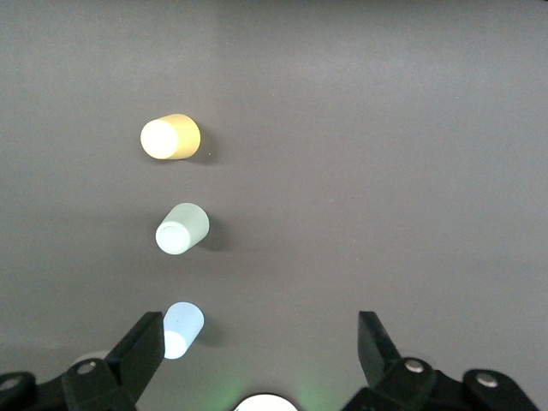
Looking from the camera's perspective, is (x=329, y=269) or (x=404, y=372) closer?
(x=404, y=372)

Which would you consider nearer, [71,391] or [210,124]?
[71,391]

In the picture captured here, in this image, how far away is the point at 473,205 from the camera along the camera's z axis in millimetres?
575

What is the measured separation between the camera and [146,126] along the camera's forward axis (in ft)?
1.570

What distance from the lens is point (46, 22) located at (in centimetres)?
52.6

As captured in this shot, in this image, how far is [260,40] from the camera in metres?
0.519

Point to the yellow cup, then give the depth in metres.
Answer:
[170,137], 0.482 metres

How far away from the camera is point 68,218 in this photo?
61.3 cm

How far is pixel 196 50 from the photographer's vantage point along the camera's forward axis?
0.528 m

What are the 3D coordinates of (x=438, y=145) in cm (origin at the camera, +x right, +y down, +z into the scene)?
(27.1, -10.3, 55.0)

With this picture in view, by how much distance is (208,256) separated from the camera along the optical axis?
0.622 m

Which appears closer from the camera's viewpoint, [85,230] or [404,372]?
[404,372]

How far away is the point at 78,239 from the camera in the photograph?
622 mm

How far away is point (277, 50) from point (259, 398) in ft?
2.181

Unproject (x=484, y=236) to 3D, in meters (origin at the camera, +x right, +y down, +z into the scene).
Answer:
(0.372, 0.054, 0.588)

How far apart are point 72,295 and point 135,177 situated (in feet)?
0.940

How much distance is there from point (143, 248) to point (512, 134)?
674mm

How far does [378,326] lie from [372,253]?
49.5cm
